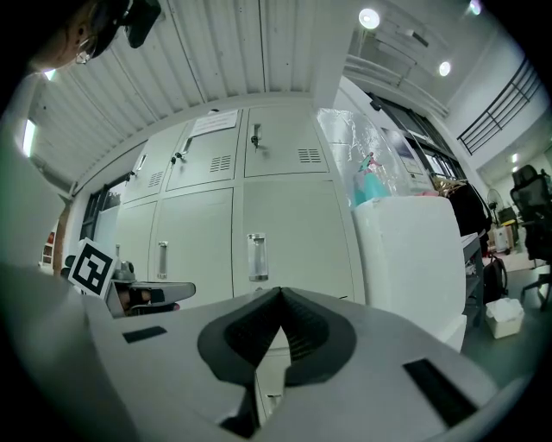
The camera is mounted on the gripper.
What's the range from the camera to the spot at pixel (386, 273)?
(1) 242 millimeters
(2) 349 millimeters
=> (1)
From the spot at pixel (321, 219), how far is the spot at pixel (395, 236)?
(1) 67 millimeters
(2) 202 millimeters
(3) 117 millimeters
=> (2)
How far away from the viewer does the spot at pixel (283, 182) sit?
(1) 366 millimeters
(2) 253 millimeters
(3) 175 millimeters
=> (1)
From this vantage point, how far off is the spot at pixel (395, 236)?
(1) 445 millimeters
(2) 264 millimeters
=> (2)
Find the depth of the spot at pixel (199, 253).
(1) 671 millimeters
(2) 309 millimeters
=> (2)
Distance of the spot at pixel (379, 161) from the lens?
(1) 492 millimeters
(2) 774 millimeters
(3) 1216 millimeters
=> (1)
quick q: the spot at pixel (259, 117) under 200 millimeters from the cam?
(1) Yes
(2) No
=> (2)
